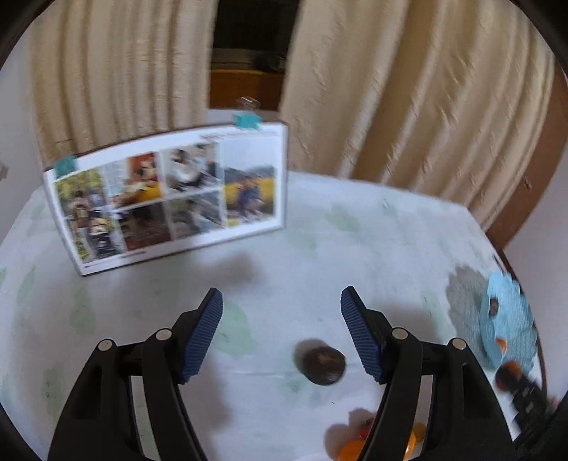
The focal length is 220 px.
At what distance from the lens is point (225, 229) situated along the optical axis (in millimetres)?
267

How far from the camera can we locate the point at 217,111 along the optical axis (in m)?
0.52

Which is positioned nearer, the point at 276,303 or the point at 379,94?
the point at 276,303

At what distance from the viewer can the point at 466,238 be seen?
38.7 cm

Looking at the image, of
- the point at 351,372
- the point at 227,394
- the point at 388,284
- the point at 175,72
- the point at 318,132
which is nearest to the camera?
the point at 227,394

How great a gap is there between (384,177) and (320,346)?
550 millimetres

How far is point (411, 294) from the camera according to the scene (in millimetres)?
262

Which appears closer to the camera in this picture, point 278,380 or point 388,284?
point 278,380

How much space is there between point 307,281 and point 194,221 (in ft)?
0.50

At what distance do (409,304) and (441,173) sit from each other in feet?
2.37

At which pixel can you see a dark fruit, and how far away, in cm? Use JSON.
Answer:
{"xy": [323, 365], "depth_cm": 17.2}

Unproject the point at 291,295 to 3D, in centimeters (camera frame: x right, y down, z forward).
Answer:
(1.1, 7.0, 24.0)

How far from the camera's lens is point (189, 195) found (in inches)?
8.87

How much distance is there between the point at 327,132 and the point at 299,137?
79 mm

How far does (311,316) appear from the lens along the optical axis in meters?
0.23

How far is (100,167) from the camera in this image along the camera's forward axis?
15.9 centimetres

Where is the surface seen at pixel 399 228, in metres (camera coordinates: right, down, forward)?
(0.213, -0.010, 0.356)

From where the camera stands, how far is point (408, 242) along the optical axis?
33.7cm
